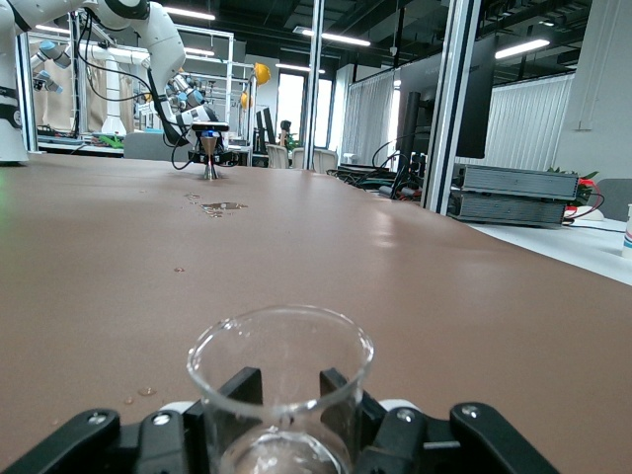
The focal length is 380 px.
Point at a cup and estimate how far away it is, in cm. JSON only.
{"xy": [275, 417], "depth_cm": 10.8}
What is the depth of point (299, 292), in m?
0.313
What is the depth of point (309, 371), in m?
0.148
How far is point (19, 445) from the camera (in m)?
0.142
